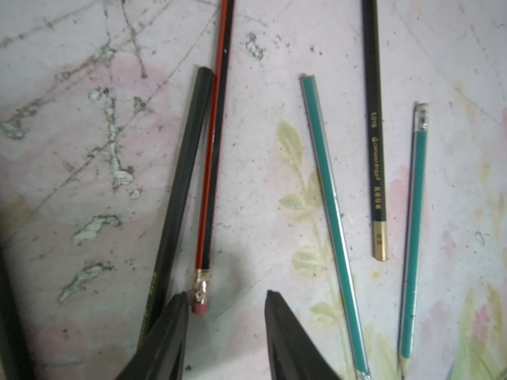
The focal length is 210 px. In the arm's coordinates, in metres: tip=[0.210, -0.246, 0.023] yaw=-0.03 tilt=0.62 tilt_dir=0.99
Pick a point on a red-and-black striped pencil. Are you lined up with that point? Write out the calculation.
Red-and-black striped pencil: pixel (213, 164)
Where the gripper would land if lowered straight down: (219, 295)
Offset right in the picture ≈ -0.005 m
Offset up in the picture ≈ 0.060 m
Picture right, in the arm's axes = (cos(yaw), sin(yaw)) = (cos(-0.03), sin(-0.03)) = (1.000, -0.030)
Picture up, in the arm's axes = (-sin(yaw), cos(yaw)) = (0.030, 1.000)
Move = offset right × picture right + offset up × picture up = -0.005 × (1.000, -0.030) + 0.060 × (0.030, 1.000) = (-0.003, 0.060) m
Goal = tip + move = (0.210, -0.246) + (-0.003, 0.060) = (0.207, -0.186) m
Distance to move = √((-0.003)² + 0.060²) = 0.060 m
Lined up (within 0.02 m)? 0.060 ≥ 0.02, so no
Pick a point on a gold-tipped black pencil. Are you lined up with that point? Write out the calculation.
Gold-tipped black pencil: pixel (374, 148)
Where the gripper would land if lowered straight down: (219, 295)
Offset right in the picture ≈ 0.103 m
Offset up in the picture ≈ 0.075 m
Picture right, in the arm's axes = (cos(yaw), sin(yaw)) = (cos(-0.03), sin(-0.03)) = (1.000, -0.030)
Picture up, in the arm's axes = (-sin(yaw), cos(yaw)) = (0.030, 1.000)
Move = offset right × picture right + offset up × picture up = 0.103 × (1.000, -0.030) + 0.075 × (0.030, 1.000) = (0.105, 0.072) m
Goal = tip + move = (0.210, -0.246) + (0.105, 0.072) = (0.315, -0.174) m
Distance to move = √(0.105² + 0.072²) = 0.127 m
Lined up (within 0.02 m)? 0.127 ≥ 0.02, so no
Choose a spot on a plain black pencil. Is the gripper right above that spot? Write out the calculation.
Plain black pencil: pixel (180, 184)
Where the gripper would land if lowered straight down: (219, 295)
Offset right in the picture ≈ -0.021 m
Offset up in the picture ≈ 0.051 m
Picture right, in the arm's axes = (cos(yaw), sin(yaw)) = (cos(-0.03), sin(-0.03)) = (1.000, -0.030)
Picture up, in the arm's axes = (-sin(yaw), cos(yaw)) = (0.030, 1.000)
Move = offset right × picture right + offset up × picture up = -0.021 × (1.000, -0.030) + 0.051 × (0.030, 1.000) = (-0.019, 0.052) m
Goal = tip + move = (0.210, -0.246) + (-0.019, 0.052) = (0.191, -0.194) m
Distance to move = √((-0.019)² + 0.052²) = 0.055 m
Lined up (within 0.02 m)? 0.055 ≥ 0.02, so no
